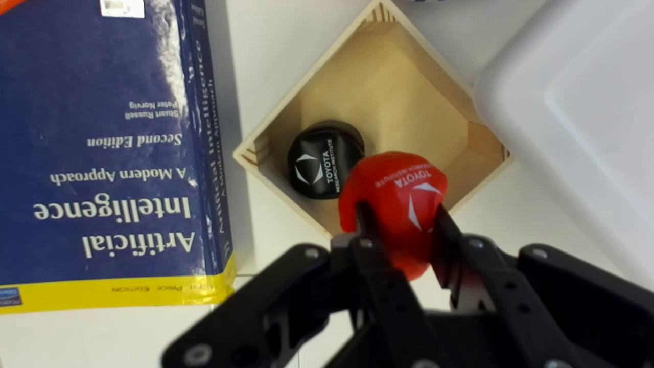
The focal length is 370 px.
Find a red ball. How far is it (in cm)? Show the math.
Pixel: (400, 189)
Opposite edges: (351, 170), (432, 231)
Size in the image = √((432 - 351)² + (231 - 170)²) = 101 px
True size ≈ 4.5 cm
Depth = focal length × true size / size in the image = 370 × 4.5 / 101 = 16.5 cm
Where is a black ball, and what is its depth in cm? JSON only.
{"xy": [322, 164], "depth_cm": 23.5}
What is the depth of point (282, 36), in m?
0.269
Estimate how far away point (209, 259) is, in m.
0.267
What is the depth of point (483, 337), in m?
0.088
